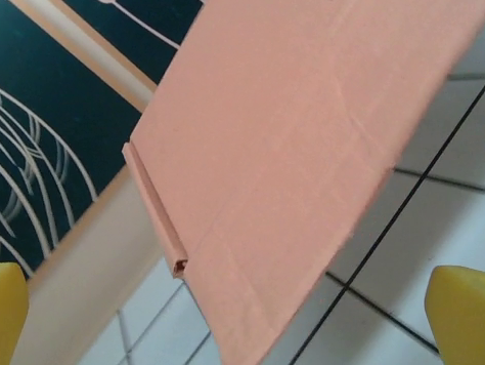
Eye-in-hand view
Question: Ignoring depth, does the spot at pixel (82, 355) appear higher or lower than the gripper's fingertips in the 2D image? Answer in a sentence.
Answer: The spot at pixel (82, 355) is lower in the 2D image.

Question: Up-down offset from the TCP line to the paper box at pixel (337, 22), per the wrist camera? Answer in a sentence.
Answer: To line the gripper up with the paper box in its own frame, it must move 5.0cm up.

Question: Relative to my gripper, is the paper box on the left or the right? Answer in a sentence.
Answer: To reach the paper box, the hand has to go right.

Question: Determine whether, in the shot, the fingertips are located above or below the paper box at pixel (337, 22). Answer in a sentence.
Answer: The fingertips appear below the paper box at pixel (337, 22) in the shot.

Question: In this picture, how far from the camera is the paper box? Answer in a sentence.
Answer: The distance from the camera to the paper box is 11.7cm.

